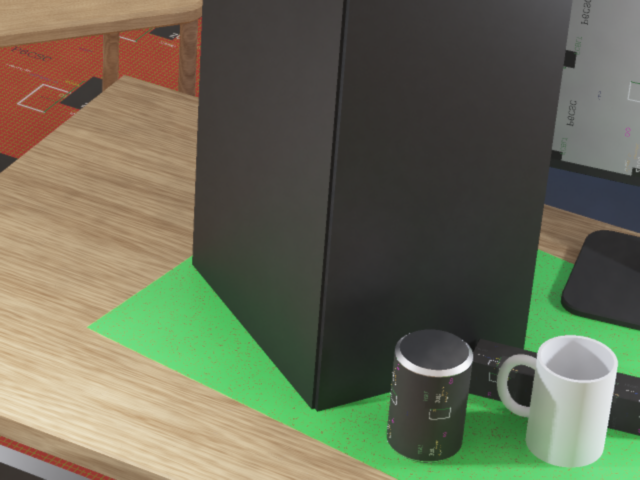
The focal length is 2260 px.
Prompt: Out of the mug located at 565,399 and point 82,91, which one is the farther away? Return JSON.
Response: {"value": "point 82,91"}

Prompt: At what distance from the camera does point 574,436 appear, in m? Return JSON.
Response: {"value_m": 2.15}

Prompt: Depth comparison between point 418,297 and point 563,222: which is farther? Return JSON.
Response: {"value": "point 563,222"}

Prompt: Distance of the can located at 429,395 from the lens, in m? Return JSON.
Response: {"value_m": 2.12}

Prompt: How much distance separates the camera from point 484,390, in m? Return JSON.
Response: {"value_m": 2.25}

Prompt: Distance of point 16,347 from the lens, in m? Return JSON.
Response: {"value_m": 2.28}

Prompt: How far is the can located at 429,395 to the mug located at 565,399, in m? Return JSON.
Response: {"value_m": 0.13}

